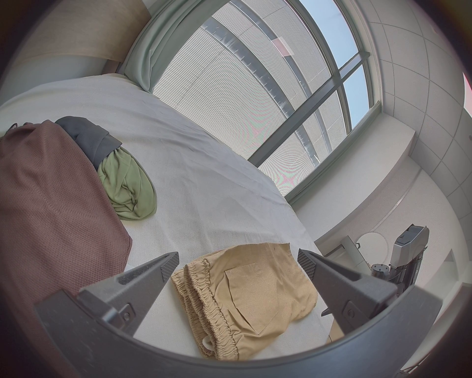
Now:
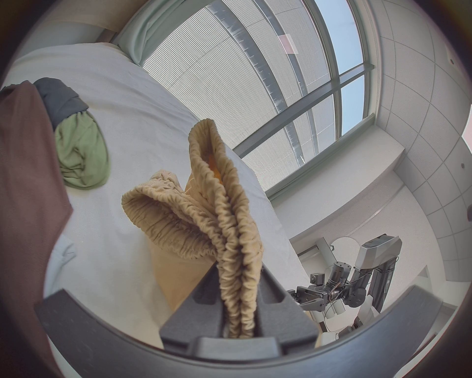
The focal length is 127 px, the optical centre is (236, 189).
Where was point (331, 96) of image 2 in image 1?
[335, 92]
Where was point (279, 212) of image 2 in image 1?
[301, 216]
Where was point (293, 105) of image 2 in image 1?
[300, 108]
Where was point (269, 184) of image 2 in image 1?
[287, 188]
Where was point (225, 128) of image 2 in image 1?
[238, 140]
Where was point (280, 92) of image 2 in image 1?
[283, 95]
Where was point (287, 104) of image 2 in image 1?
[293, 106]
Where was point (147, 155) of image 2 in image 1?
[182, 181]
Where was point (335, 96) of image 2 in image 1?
[339, 91]
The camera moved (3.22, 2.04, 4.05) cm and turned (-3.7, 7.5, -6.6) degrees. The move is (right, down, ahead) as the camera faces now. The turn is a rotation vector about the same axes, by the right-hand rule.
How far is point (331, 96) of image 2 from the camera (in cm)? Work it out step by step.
In image 1: (335, 92)
Lens distortion: too large to triangulate
Depth ~ 120.1 cm
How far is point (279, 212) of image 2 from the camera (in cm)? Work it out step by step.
In image 1: (301, 216)
Lens distortion: too large to triangulate
Depth ~ 204.7 cm
